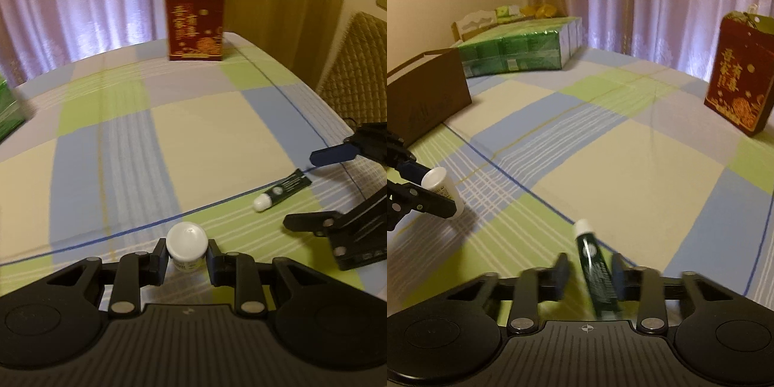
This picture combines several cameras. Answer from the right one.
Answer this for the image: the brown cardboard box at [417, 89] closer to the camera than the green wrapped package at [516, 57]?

Yes.

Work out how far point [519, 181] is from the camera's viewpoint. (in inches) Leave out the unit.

8.8

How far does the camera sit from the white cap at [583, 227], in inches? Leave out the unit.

6.7

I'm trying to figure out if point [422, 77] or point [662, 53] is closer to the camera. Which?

point [422, 77]

